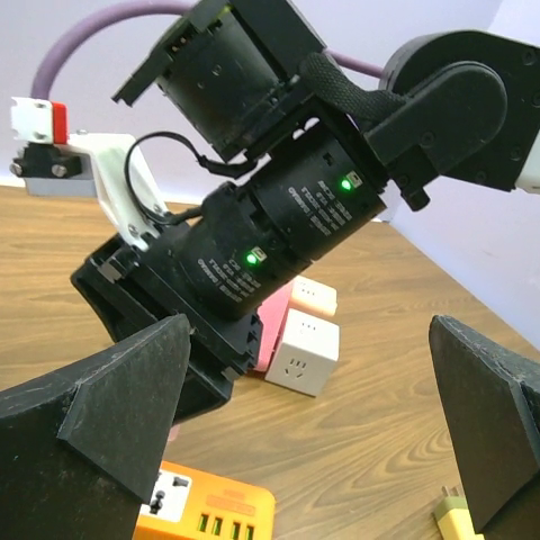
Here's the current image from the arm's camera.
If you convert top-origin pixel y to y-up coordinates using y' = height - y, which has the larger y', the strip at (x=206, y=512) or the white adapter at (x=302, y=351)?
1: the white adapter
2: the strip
1: the white adapter
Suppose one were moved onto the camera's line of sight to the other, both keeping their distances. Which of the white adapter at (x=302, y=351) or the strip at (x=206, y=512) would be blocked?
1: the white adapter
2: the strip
1: the white adapter
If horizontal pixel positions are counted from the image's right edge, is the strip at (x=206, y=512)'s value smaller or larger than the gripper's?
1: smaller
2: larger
2: larger
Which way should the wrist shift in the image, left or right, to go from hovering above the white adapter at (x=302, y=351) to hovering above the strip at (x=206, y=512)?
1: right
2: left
2: left
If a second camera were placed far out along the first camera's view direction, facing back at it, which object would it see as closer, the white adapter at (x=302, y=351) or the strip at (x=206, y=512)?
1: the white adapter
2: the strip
1: the white adapter
